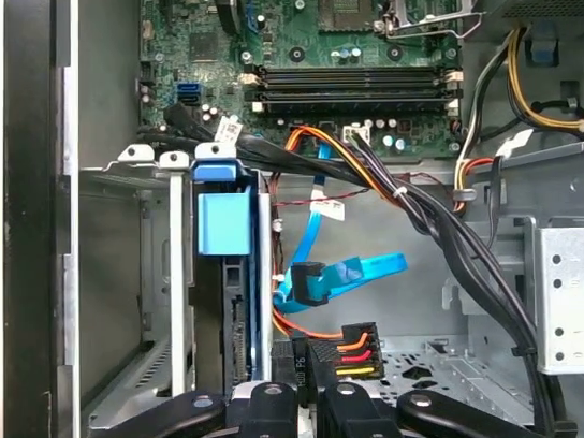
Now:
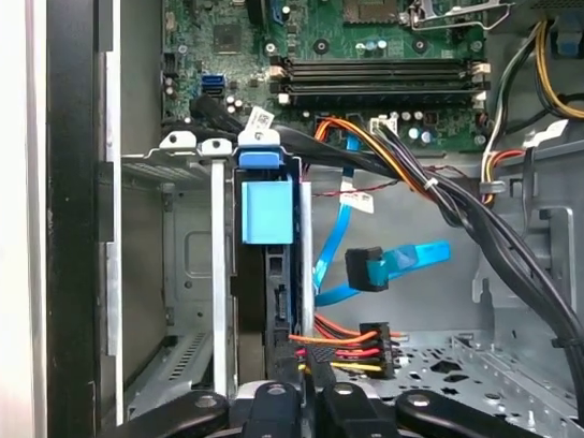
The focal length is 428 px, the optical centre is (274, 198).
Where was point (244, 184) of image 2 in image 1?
[200, 196]
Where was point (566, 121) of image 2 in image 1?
[531, 131]
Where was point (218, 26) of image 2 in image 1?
[194, 34]
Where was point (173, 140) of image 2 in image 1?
[131, 153]
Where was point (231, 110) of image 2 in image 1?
[206, 117]
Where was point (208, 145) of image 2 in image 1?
[166, 158]
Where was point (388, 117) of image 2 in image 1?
[361, 125]
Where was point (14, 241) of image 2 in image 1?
out of view
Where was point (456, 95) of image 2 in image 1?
[429, 102]
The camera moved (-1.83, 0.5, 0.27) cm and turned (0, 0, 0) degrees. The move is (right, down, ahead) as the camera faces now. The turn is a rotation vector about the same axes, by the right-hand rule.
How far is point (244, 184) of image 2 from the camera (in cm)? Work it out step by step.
Same point in image 1: (200, 196)
Lens distortion: small
Without the rotation = (200, 196) rotated by (0, 0, 0) degrees = (200, 196)
Disparity in x = 200 - 244 = -44 px
Pixels from centre = 200 - 274 = -74 px
Depth = (focal length * move right - pixels from centre * move ahead) / disparity = (428 * (-1.83) - (-74) * 0.27) / (-44) = (-783.24 - (-19.98)) / (-44) = -763.26 / (-44) = 17.3 cm
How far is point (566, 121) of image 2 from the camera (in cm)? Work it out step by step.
Same point in image 1: (531, 131)
Lens distortion: small
Without the rotation = (531, 131) rotated by (0, 0, 0) degrees = (531, 131)
Disparity in x = 531 - 566 = -35 px
Pixels from centre = 531 - 274 = 257 px
Depth = (focal length * move right - pixels from centre * move ahead) / disparity = (428 * (-1.83) - 257 * 0.27) / (-35) = (-783.24 - 69.39) / (-35) = -852.63 / (-35) = 24.4 cm
